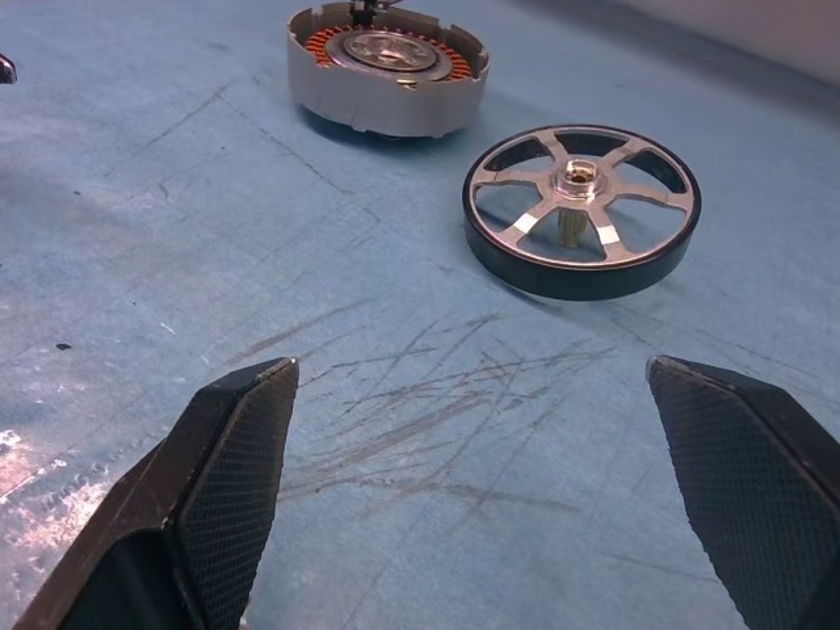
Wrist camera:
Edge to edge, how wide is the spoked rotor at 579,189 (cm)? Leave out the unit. 8.3
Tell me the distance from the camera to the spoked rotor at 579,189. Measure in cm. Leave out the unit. 18.5
